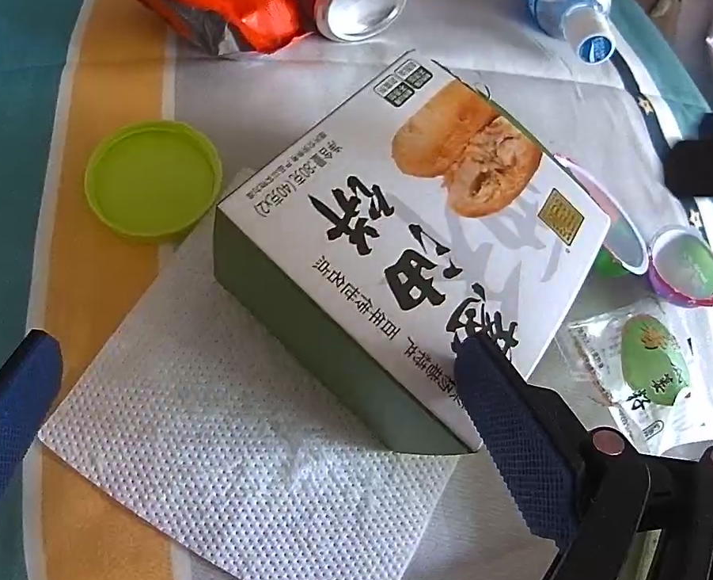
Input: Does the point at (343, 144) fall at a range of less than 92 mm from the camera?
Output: no
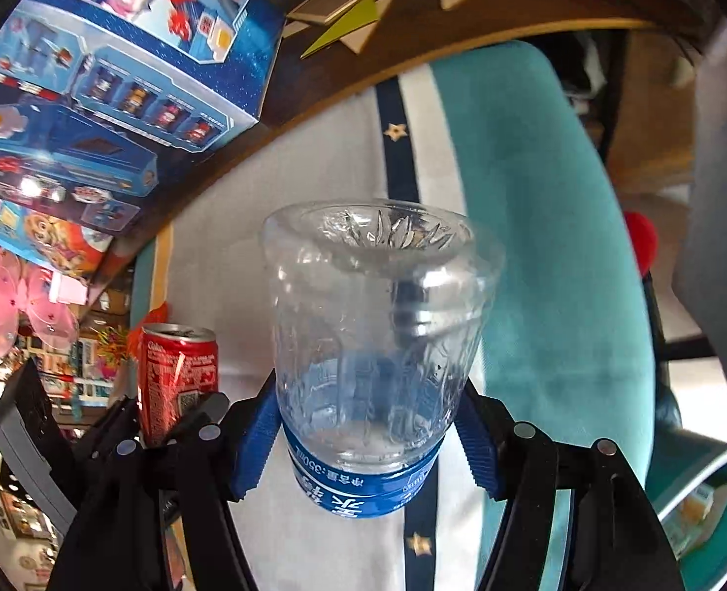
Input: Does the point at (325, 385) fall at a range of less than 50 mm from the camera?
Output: no
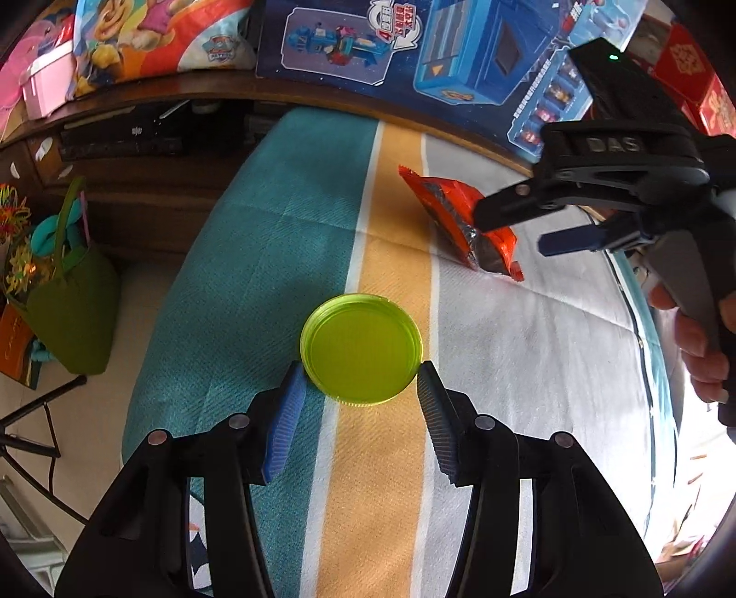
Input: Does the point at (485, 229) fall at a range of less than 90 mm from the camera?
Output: no
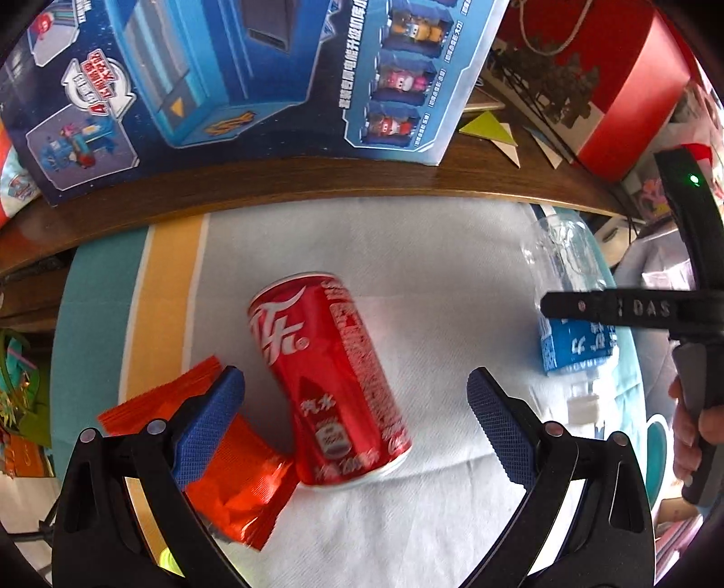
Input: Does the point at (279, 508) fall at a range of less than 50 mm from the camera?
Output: no
